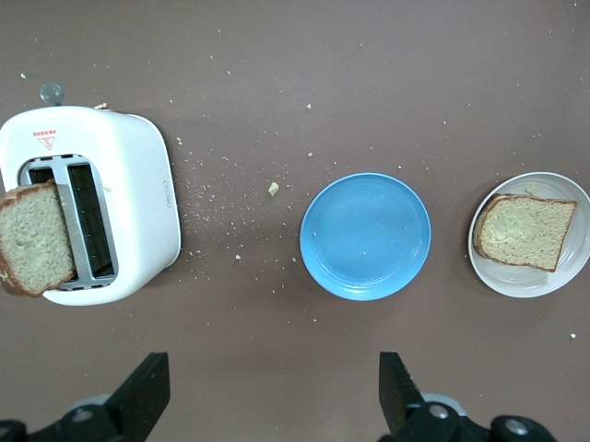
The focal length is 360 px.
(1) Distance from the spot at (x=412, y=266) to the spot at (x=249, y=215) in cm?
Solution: 26.5
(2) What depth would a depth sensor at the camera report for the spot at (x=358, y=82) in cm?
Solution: 51.5
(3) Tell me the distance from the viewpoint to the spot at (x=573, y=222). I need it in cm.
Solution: 55.4
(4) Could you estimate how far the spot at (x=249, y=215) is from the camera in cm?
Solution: 55.1
